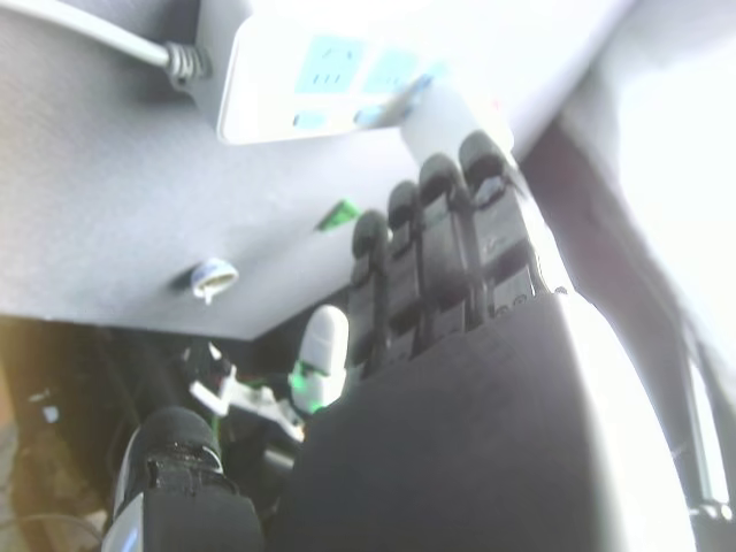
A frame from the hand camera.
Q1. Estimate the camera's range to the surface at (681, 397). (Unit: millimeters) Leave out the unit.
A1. 558

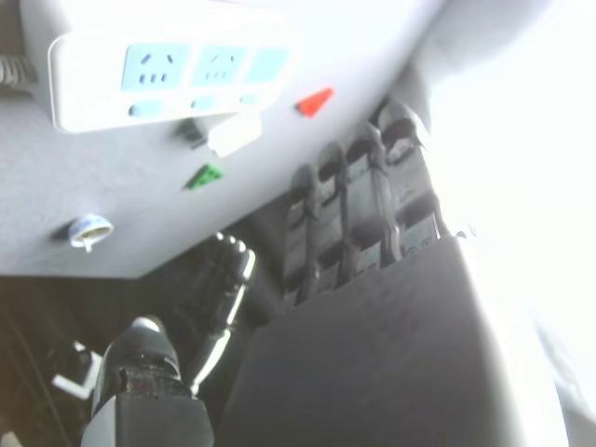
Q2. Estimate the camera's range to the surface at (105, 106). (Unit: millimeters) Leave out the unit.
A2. 170

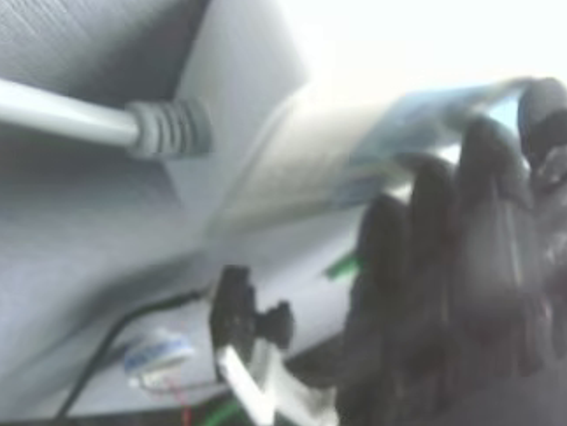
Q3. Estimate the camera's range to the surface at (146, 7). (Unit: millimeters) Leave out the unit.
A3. 127

